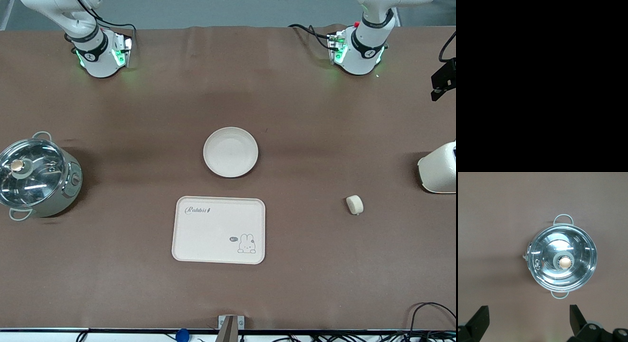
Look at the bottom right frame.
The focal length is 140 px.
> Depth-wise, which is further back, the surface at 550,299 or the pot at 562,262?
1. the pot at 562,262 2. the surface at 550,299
2
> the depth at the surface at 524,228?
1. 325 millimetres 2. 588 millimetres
2
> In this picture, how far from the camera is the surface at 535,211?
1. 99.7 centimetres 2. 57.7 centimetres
2
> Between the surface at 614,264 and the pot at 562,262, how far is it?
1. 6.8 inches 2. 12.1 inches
2
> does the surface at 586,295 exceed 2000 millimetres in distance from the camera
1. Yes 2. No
2
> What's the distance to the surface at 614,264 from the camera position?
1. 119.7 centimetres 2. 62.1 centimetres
2
